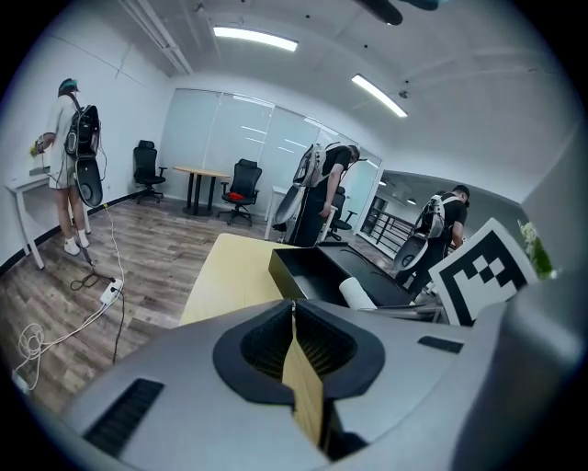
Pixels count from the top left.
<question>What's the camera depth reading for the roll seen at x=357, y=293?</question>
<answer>7.8 inches</answer>
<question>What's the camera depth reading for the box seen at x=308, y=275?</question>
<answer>12.8 inches</answer>
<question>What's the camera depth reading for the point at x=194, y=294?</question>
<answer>7.2 inches</answer>
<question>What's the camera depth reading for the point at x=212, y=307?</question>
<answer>7.0 inches</answer>
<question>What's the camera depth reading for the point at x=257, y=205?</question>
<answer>116.0 inches</answer>
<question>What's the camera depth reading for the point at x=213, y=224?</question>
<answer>78.6 inches</answer>
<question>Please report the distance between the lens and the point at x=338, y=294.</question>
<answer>11.1 inches</answer>
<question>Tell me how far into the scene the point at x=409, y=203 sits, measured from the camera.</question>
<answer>137.4 inches</answer>
